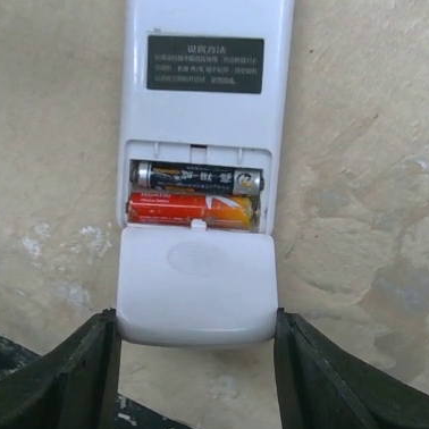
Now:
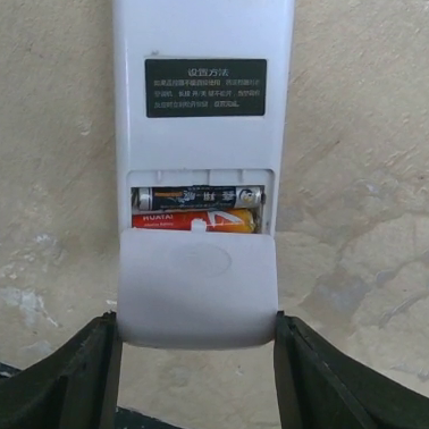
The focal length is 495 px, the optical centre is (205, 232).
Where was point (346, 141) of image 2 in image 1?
[386, 114]
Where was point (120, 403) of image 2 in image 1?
[167, 413]
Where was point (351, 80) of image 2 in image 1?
[381, 50]
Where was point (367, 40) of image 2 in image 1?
[392, 8]
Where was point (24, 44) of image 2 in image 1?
[67, 52]
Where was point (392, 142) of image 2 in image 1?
out of view
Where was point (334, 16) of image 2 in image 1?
out of view
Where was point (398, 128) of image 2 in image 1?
out of view
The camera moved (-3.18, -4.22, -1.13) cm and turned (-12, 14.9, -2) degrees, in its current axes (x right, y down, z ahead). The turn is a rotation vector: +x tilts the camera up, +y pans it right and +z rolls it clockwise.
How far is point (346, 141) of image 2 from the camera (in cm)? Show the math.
Same point in image 1: (386, 114)
Lens distortion: small
Without the rotation = (386, 114) rotated by (12, -14.9, 2) degrees = (263, 12)
Shift in y = 12 - 141 = -129 px
Pixels from centre = 12 - 232 = -220 px
Depth = (focal length * move down - pixels from centre * move ahead) / shift = (495 * (-4.22) - (-220) * (-1.13)) / (-129) = (-2088.9 - 248.6) / (-129) = -2337.5 / (-129) = 18.1 cm
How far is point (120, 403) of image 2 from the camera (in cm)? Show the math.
Same point in image 1: (167, 413)
Lens distortion: small
Without the rotation = (167, 413) rotated by (12, -14.9, 2) degrees = (32, 305)
Shift in y = 305 - 403 = -98 px
Pixels from centre = 305 - 232 = 73 px
Depth = (focal length * move down - pixels from centre * move ahead) / shift = (495 * (-4.22) - 73 * (-1.13)) / (-98) = (-2088.9 - (-82.49)) / (-98) = -2006.41 / (-98) = 20.5 cm
